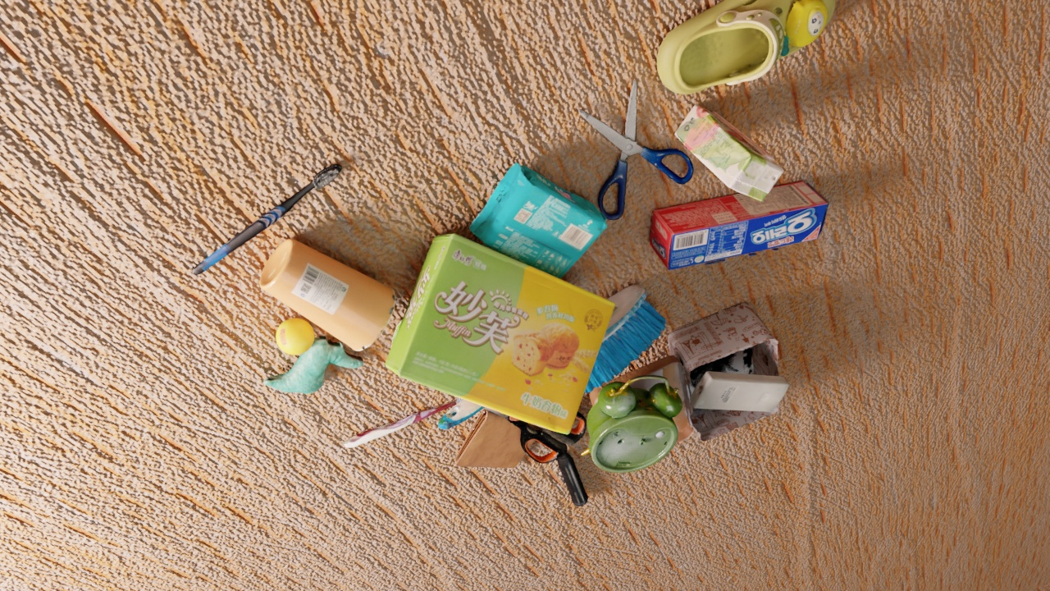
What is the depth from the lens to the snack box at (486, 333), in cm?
81.7
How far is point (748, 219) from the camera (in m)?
0.88
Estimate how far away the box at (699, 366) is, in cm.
105.8
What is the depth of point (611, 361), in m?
0.89
